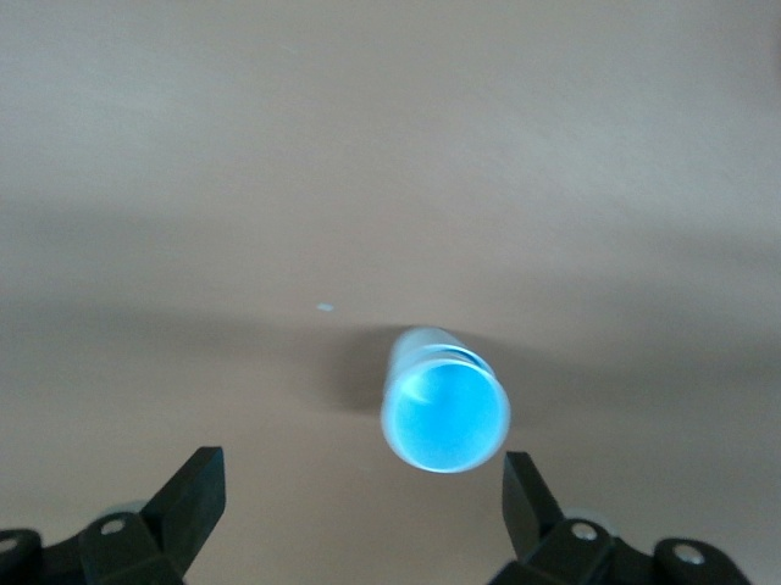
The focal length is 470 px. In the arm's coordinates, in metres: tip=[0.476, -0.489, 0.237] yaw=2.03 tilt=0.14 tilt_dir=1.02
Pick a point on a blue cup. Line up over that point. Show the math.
Blue cup: at (459, 390)
Where the gripper would land: (361, 314)
Gap right in the image ~ 0.077 m
Gap up in the image ~ -0.057 m
Image right, in the arm's axes = (cos(yaw), sin(yaw)) = (cos(2.03), sin(2.03)) = (-0.443, 0.896)
Image up, in the arm's axes = (-sin(yaw), cos(yaw)) = (-0.896, -0.443)
Move = gap right * image right + gap up * image up = 0.077 * (-0.443, 0.896) + (-0.057) * (-0.896, -0.443) = (0.017, 0.094) m
Goal = tip + move = (0.476, -0.489) + (0.017, 0.094) = (0.493, -0.395) m
Length of the move = sqrt(0.017**2 + 0.094**2) = 0.096 m
Lined up already (within 0.02 m)? 0.096 >= 0.02, so no
